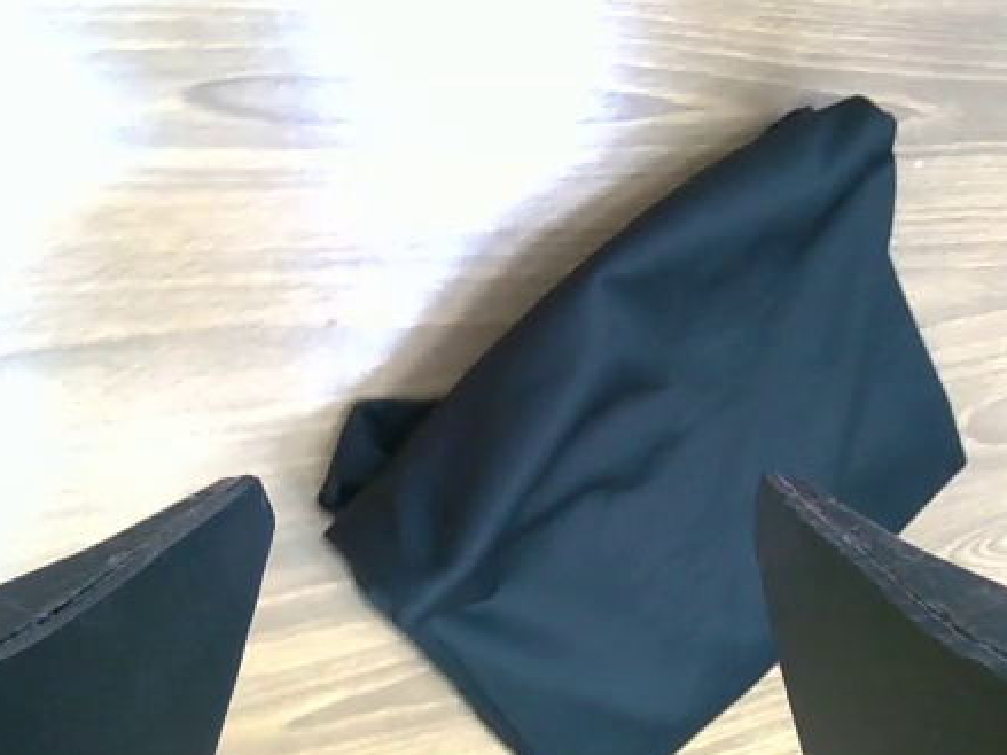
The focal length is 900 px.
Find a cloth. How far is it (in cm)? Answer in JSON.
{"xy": [547, 522], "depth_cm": 29.9}
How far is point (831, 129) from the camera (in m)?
0.290
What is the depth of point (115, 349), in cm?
25.9
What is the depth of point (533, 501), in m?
0.290
